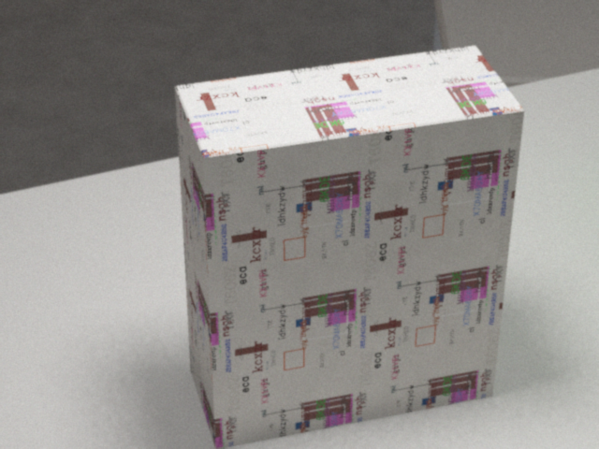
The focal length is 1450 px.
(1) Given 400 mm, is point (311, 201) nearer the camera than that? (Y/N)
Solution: N.
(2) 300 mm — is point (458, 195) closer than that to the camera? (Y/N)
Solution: N.
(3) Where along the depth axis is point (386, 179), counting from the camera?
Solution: 691 mm.
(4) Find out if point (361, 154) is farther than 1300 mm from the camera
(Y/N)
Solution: N.
